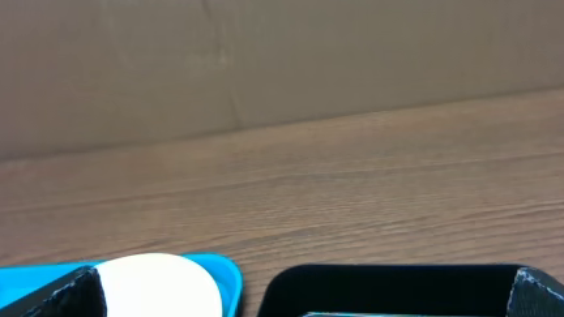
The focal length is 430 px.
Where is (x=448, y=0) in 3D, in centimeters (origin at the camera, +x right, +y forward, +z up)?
(21.7, 52.8, 20.5)

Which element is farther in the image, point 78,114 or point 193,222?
point 78,114

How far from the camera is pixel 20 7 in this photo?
1.962 feet

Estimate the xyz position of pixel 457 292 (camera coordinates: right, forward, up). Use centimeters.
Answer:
(11.9, 28.5, -9.1)

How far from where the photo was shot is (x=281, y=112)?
0.640 metres

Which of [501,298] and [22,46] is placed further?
[22,46]

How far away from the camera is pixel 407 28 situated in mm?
553

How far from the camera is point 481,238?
352 millimetres

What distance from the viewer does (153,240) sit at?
453 mm

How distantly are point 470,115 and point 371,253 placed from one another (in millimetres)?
290

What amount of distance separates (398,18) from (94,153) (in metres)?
0.516

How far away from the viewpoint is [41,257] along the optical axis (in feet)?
1.537

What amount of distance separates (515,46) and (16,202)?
71.1 cm

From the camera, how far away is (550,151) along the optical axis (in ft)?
1.433

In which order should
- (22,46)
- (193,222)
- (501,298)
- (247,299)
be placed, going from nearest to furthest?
(501,298) → (247,299) → (193,222) → (22,46)

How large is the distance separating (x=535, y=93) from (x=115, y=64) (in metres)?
0.602

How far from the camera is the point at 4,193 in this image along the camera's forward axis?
636 mm

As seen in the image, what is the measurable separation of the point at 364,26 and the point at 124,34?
0.338 m

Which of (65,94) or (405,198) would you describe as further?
(65,94)

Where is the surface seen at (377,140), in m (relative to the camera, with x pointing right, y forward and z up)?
(0.124, 0.541, 0.024)

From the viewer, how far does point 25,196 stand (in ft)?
2.009

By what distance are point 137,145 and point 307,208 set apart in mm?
366

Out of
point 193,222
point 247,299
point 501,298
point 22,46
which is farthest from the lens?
point 22,46
